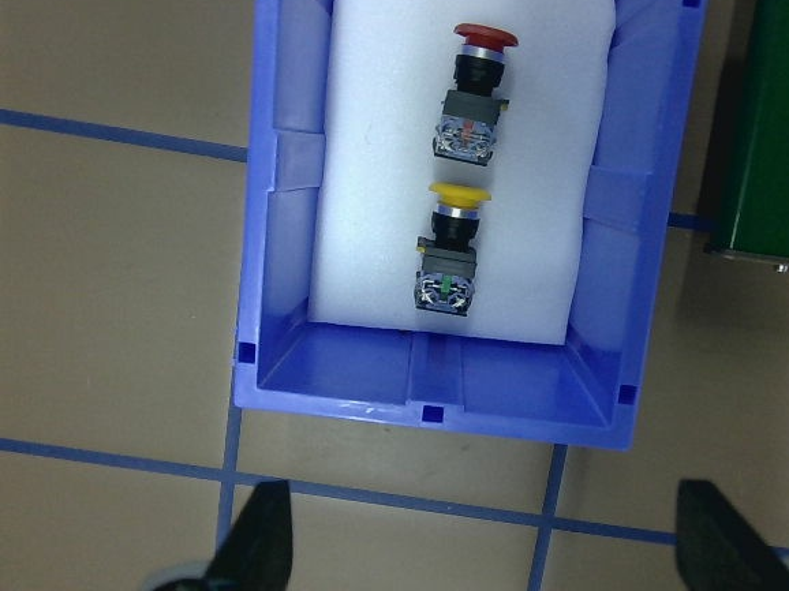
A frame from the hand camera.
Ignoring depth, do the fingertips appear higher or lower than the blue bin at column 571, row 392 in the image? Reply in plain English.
The fingertips are lower in the image.
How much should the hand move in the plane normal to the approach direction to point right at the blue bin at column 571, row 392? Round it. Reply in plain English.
In the gripper's own frame, pointing the fingers straight at the blue bin at column 571, row 392 calls for a shift of 6 cm right and 4 cm down.
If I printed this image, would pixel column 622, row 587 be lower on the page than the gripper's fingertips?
Yes.
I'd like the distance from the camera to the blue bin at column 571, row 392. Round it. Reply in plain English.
Estimated at 37 cm.
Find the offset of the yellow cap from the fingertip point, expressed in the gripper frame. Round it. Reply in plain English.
I'd say 0 cm left, 7 cm up and 23 cm forward.
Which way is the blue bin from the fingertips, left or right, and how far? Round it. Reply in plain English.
I'd say 6 cm right.
